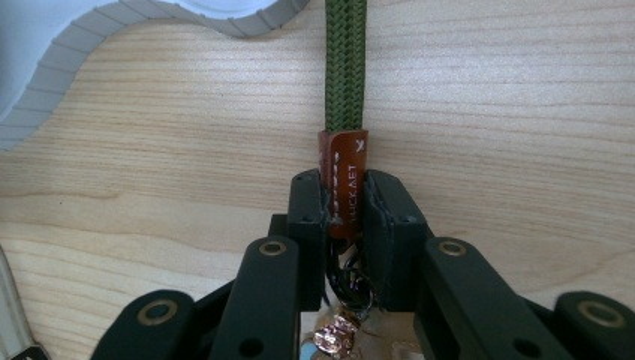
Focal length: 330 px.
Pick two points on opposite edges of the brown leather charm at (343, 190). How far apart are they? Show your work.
Actual size ≈ 3.0 cm
Edges: (343, 132), (343, 239)
Size in pixels = 239 − 132 = 107 px
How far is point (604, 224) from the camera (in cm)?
10.5
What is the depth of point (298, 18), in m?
0.113
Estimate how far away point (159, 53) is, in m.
0.124
